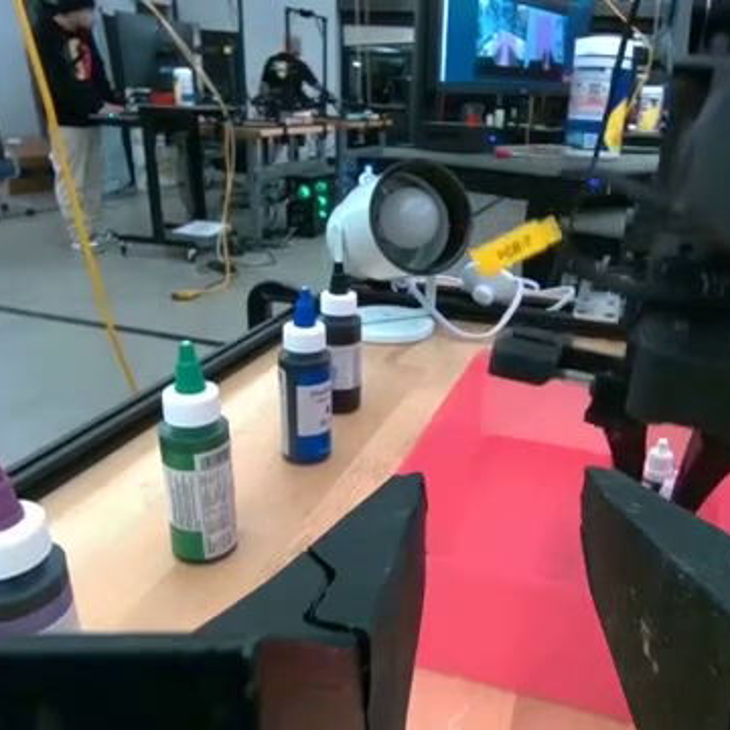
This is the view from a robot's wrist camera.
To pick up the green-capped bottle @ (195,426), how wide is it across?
I'd estimate 32 millimeters.
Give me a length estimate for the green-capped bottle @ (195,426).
116 millimeters, roughly.
